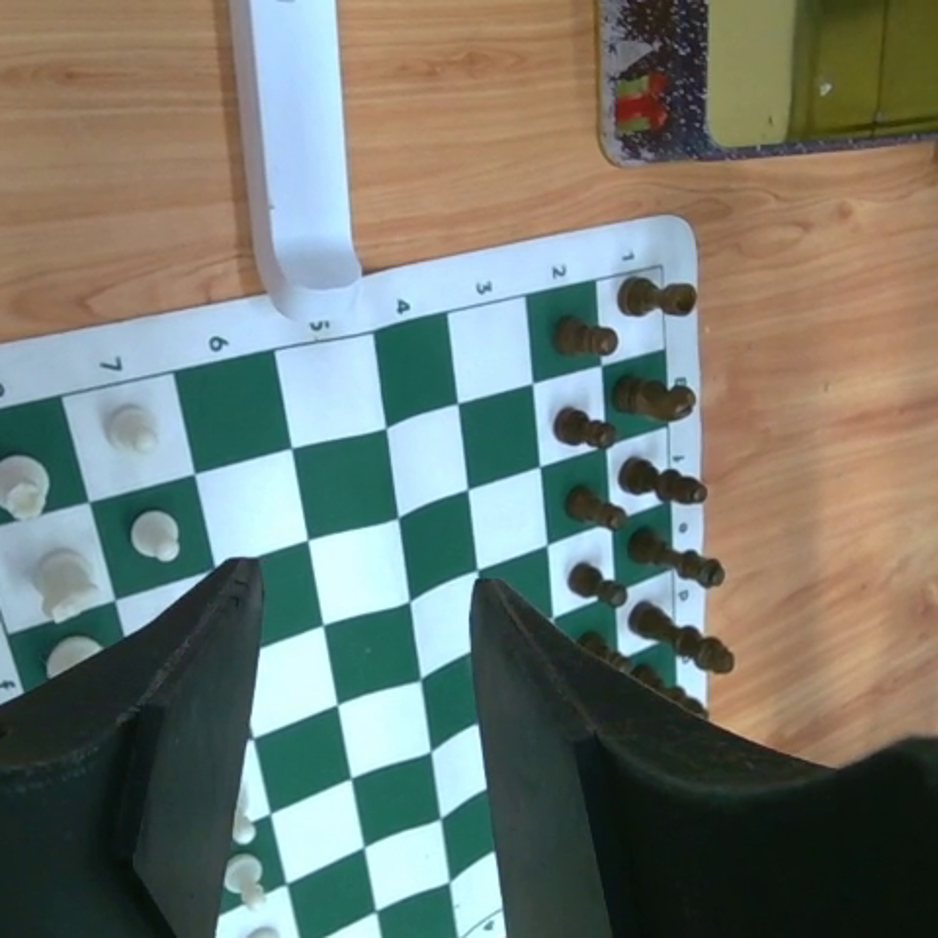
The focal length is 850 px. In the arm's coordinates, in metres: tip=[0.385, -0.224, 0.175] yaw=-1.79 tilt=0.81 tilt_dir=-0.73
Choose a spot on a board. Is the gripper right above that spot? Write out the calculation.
Board: at (360, 460)
Spot straight below the gripper: (157, 449)
Error right in the image ≈ 0.076 m
Error up in the image ≈ -0.008 m
Image right, in the arm's axes = (cos(yaw), sin(yaw)) = (cos(-1.79), sin(-1.79)) = (-0.217, -0.976)
Image up, in the arm's axes = (-sin(yaw), cos(yaw)) = (0.976, -0.217)
Move = error right * image right + error up * image up = 0.076 * (-0.217, -0.976) + (-0.008) * (0.976, -0.217) = (-0.024, -0.072) m
Target = tip + move = (0.385, -0.224) + (-0.024, -0.072) = (0.361, -0.296) m
Distance to move = sqrt((-0.024)^2 + (-0.072)^2) = 0.076 m
Lined up (within 0.02 m)? 0.076 >= 0.02, so no
